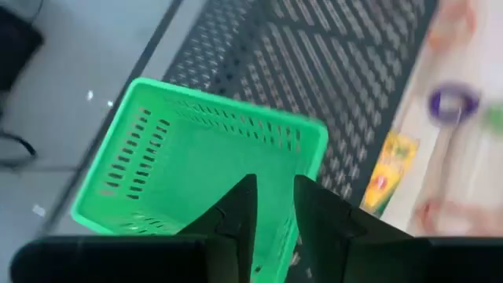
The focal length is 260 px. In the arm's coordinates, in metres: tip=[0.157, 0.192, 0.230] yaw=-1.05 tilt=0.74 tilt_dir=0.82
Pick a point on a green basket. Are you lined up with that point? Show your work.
Green basket: at (191, 138)
Spot straight below the gripper: (310, 220)
Offset right in the picture ≈ -0.094 m
Offset up in the picture ≈ 0.065 m
Picture right, in the arm's axes = (cos(yaw), sin(yaw)) = (cos(-1.05), sin(-1.05)) = (0.498, -0.867)
Picture up, in the arm's axes = (-sin(yaw), cos(yaw)) = (0.867, 0.498)
Move = offset right × picture right + offset up × picture up = -0.094 × (0.498, -0.867) + 0.065 × (0.867, 0.498) = (0.010, 0.114) m
New position = tip + move = (0.157, 0.192) + (0.010, 0.114) = (0.167, 0.306) m
Length of the move = √(0.010² + 0.114²) = 0.114 m
Lined up (within 0.02 m)? 0.114 ≥ 0.02, so no
